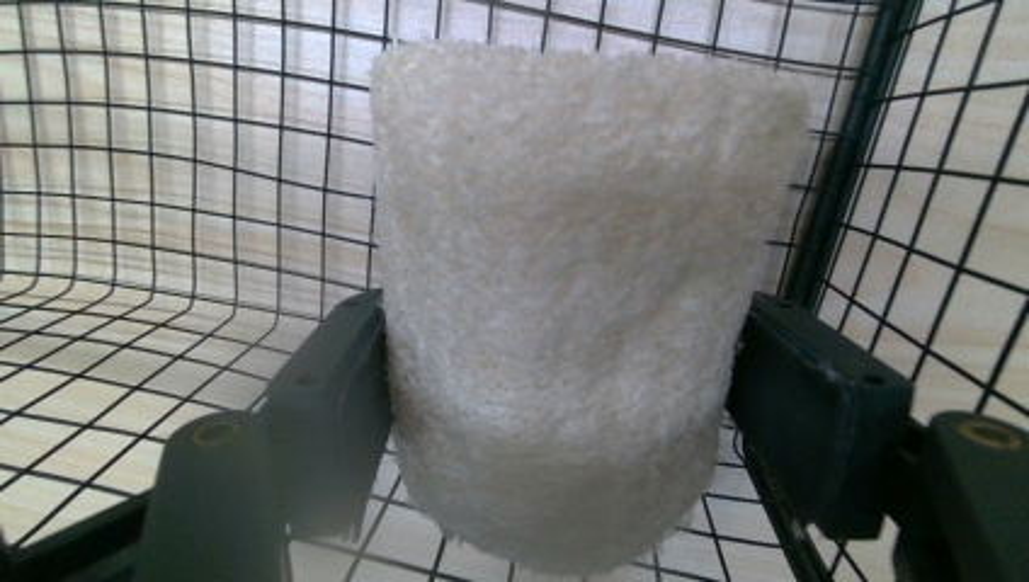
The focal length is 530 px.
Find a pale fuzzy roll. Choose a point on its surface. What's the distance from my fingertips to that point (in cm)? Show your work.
Where the fingertips would meet: pixel (555, 321), depth ~ 11.2 cm
Pale fuzzy roll: pixel (583, 170), depth ~ 5.2 cm
Ahead = object depth - fingertip depth = 5.2 - 11.2 = -6.0 cm
Right of the fingertips ~ -0.2 cm
Down from the fingertips ~ -1.8 cm
Total distance = sqrt(ahead**2 + right**2 + down**2) = sqrt((-6.0)**2 + (-0.2)**2 + (-1.8)**2) = 6.3 cm
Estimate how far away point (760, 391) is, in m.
0.09
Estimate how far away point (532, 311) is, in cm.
5.8
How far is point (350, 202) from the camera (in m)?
0.14
